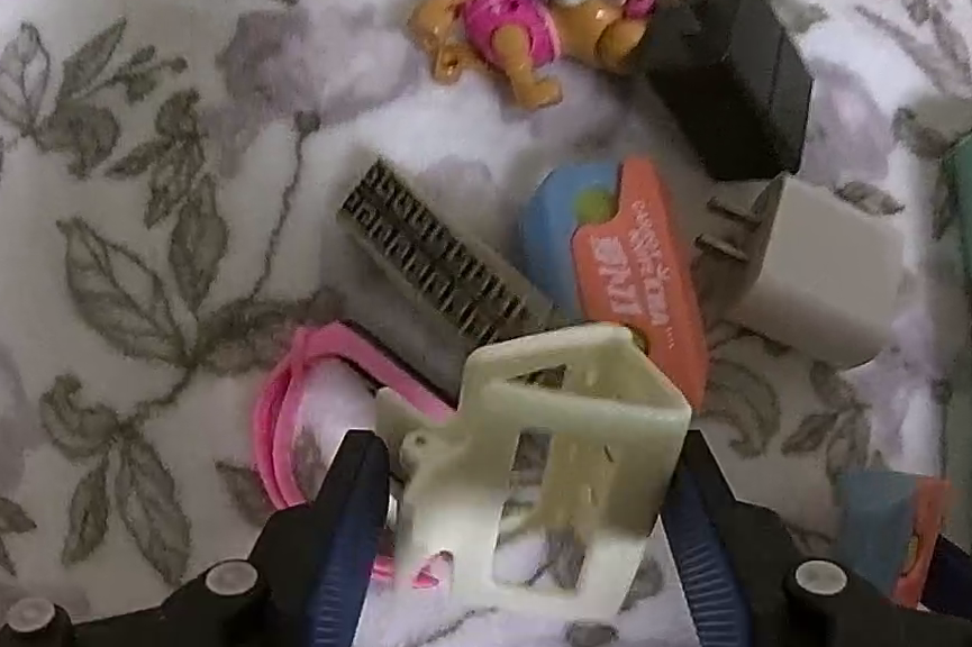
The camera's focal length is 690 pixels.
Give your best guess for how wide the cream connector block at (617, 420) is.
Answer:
46 mm
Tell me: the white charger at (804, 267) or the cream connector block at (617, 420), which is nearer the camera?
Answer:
the cream connector block
